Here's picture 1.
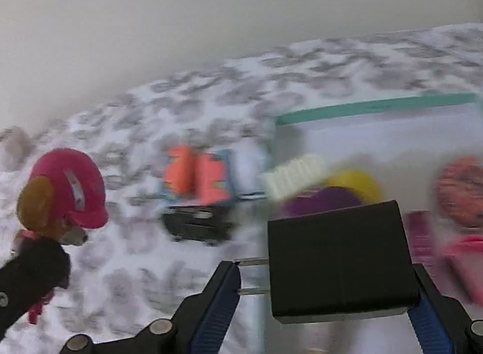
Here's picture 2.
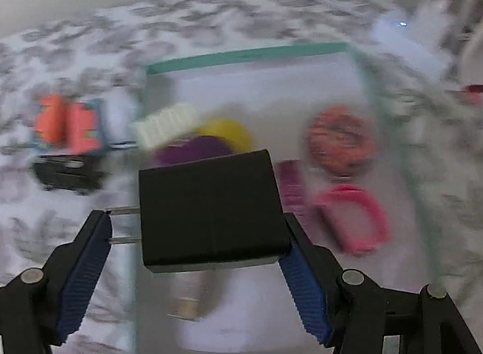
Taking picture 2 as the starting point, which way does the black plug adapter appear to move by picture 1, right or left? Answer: right
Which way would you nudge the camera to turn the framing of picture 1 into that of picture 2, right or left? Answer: right
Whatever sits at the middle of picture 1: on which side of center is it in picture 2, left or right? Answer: left
